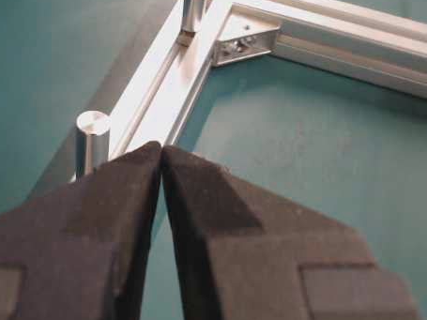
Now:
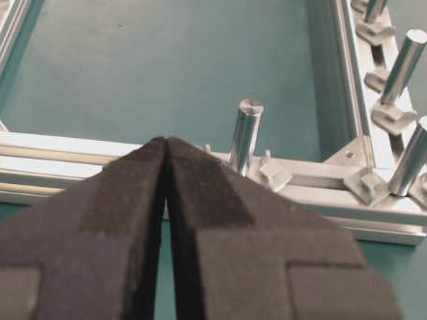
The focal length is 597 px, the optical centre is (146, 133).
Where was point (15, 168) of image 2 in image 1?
out of view
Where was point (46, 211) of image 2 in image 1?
on the gripper
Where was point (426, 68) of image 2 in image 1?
out of view
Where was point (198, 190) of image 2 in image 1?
on the gripper
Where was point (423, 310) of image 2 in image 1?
out of view
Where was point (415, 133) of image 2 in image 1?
out of view
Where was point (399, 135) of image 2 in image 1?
out of view
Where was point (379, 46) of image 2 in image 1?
out of view
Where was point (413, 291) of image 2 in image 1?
out of view
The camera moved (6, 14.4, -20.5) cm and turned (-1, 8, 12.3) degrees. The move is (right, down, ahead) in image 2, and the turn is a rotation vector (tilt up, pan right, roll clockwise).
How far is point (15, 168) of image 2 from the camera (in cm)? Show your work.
Match in image 1: out of view, so can't triangulate
Estimated depth ≈ 33.3 cm
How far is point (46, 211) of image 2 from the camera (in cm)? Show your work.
Match in image 1: it moves with the camera, so can't triangulate
Estimated depth ≈ 9.3 cm
